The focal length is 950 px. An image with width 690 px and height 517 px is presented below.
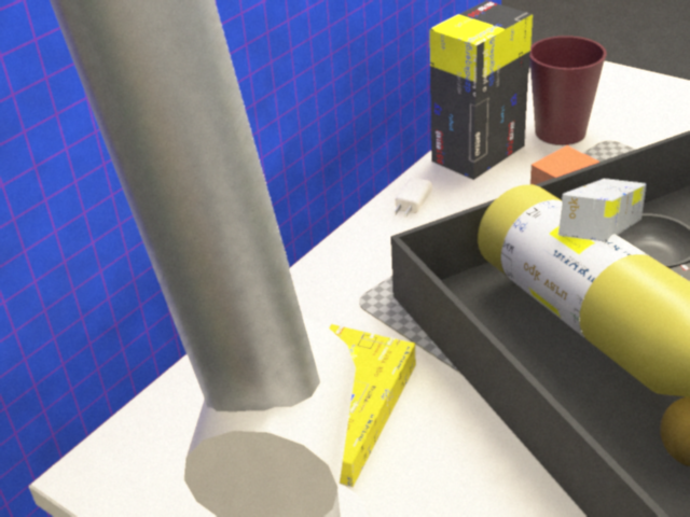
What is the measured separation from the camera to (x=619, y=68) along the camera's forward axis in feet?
4.297

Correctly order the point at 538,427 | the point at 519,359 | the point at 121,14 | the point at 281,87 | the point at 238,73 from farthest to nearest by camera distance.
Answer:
the point at 281,87 → the point at 238,73 → the point at 519,359 → the point at 538,427 → the point at 121,14

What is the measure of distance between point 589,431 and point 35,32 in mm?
556

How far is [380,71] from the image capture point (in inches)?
46.79

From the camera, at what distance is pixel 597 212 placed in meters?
0.804

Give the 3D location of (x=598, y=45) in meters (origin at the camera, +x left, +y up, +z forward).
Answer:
(-0.301, 0.253, 1.126)

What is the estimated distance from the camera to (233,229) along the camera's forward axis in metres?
0.485

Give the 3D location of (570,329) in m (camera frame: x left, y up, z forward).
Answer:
(-0.212, -0.066, 0.889)

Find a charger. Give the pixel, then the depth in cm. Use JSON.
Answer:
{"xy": [413, 196], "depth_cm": 106.2}

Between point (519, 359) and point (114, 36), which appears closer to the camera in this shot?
point (114, 36)

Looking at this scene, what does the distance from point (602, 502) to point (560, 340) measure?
8.21 inches

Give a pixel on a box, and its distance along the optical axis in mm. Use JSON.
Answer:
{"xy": [601, 209], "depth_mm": 802}

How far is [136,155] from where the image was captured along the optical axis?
0.455 meters

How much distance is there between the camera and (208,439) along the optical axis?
552mm

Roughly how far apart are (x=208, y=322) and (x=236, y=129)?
11.1 cm

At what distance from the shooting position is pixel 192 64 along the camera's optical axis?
1.424ft

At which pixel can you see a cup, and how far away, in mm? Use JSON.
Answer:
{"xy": [564, 86], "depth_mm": 1100}

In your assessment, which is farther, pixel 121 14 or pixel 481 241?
pixel 481 241

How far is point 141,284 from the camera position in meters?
0.958

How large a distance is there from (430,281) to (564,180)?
21.0cm
